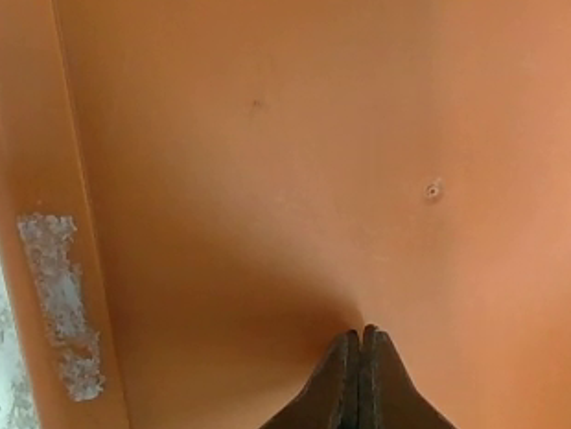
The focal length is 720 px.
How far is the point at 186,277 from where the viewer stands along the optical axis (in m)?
0.14

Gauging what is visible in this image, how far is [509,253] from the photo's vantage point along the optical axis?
0.16 metres

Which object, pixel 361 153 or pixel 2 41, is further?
pixel 361 153

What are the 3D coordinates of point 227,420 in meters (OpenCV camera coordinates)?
(-0.011, 0.041, 0.145)

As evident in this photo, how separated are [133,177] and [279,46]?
3.5 cm

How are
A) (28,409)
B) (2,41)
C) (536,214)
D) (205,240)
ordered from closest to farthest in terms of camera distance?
(2,41), (205,240), (536,214), (28,409)

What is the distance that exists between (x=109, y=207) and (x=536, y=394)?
0.11 meters

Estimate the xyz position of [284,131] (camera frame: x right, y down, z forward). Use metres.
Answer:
(0.000, -0.015, 0.137)

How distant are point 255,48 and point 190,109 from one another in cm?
1.6

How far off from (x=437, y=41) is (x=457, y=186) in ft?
0.10

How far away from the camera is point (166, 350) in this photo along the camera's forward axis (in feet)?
0.45

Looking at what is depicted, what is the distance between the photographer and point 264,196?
0.453ft

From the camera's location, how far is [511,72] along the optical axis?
14.8 cm

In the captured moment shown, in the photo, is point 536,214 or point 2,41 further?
point 536,214

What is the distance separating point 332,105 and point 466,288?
0.05 metres

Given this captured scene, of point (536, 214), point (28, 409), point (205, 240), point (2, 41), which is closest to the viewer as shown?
point (2, 41)

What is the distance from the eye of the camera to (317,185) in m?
0.14

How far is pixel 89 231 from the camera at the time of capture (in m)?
0.13

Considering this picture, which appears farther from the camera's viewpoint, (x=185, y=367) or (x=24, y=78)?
(x=185, y=367)

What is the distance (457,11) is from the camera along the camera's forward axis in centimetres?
14.2

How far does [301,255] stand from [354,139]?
0.082 ft

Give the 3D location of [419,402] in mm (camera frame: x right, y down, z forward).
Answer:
(19, 27, 103)

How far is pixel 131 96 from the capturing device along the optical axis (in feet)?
0.41
